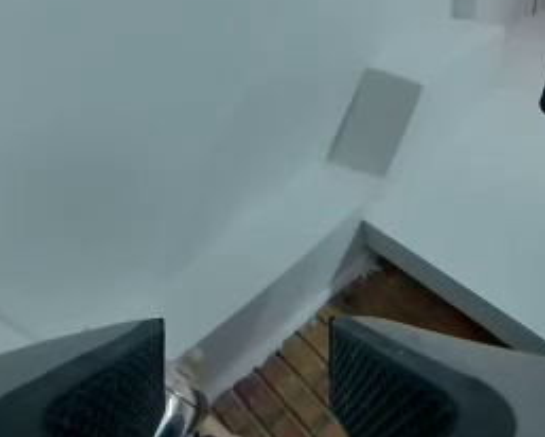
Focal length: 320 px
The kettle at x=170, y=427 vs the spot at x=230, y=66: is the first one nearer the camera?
yes
